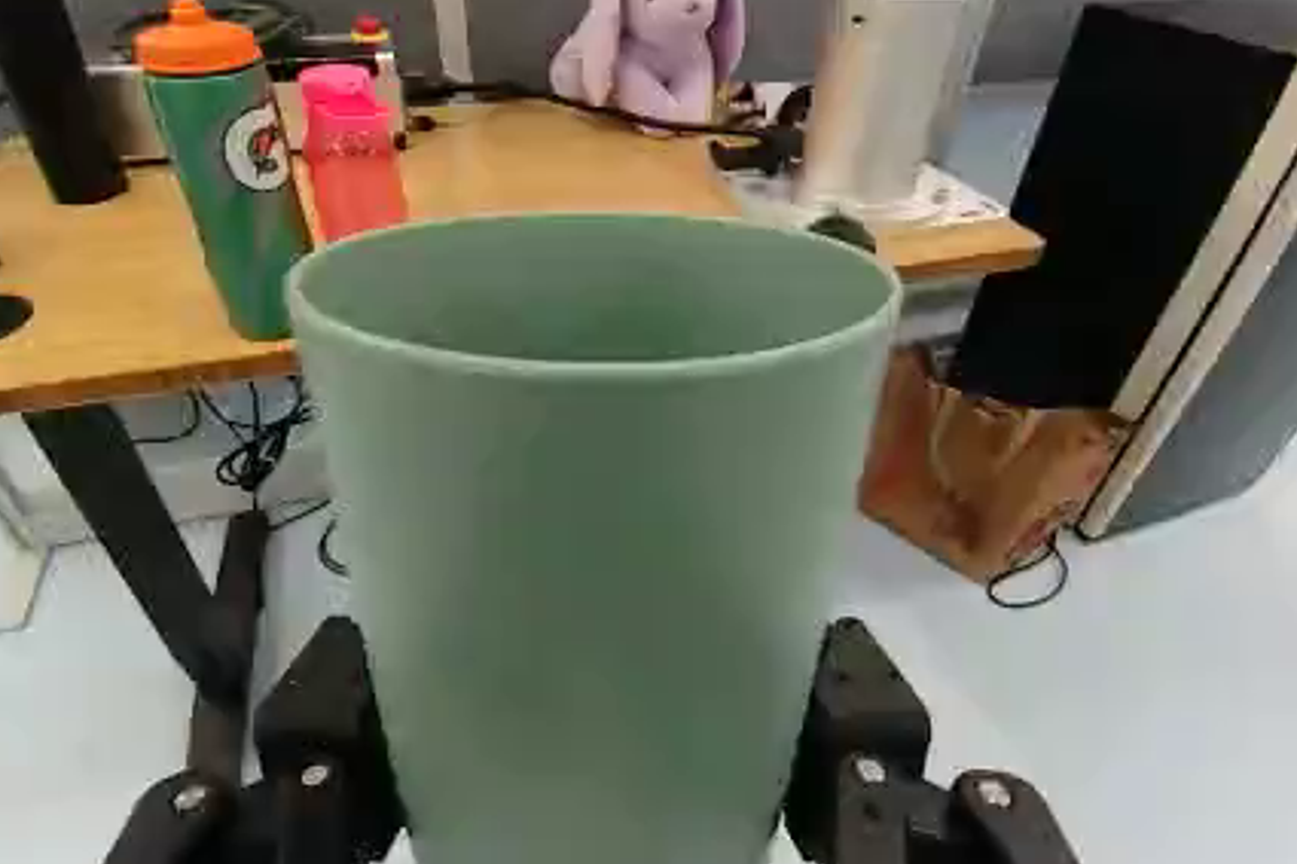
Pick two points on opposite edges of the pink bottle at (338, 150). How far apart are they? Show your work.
Actual size ~ 6.1 cm
Edges: (306, 156), (393, 140)
Apparent size = sqrt((393 - 306)**2 + (156 - 140)**2) = 88 px
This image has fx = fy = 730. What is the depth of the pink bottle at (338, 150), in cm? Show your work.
Distance = focal length * actual size / apparent size = 730 * 6.1 / 88 = 50.6 cm
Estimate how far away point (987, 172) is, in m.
1.387
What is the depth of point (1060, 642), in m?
1.153
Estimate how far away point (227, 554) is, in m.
1.215
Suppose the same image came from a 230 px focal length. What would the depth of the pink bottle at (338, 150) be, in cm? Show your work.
Distance = focal length * actual size / apparent size = 230 * 6.1 / 88 = 15.9 cm
